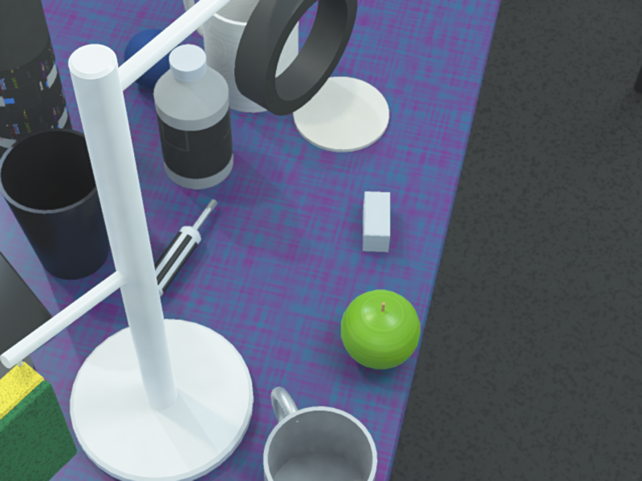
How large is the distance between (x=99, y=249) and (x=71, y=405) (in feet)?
0.452

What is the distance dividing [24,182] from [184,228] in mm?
140

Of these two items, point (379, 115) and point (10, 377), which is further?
point (379, 115)

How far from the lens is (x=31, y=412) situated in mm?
690

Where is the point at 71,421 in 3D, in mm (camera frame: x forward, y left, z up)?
(904, 197, -143)

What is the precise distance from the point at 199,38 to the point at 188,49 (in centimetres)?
20.1

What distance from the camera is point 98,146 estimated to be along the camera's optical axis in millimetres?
631

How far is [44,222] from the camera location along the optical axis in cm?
89.1

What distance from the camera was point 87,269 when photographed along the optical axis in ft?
3.190

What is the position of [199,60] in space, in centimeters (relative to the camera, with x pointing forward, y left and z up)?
(94.1, 10.0, 14.8)

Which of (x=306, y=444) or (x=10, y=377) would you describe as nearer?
(x=10, y=377)

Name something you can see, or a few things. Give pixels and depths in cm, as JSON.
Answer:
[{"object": "mug", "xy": [317, 444], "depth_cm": 87.9}, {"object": "cup", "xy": [53, 184], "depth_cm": 96.8}]

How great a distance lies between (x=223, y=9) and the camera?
1.082m

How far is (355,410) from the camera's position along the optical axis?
915 mm

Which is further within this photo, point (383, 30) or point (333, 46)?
point (383, 30)

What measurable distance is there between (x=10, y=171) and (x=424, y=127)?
0.387 metres

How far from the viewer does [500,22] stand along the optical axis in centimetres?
237.6

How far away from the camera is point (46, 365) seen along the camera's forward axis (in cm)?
93.2
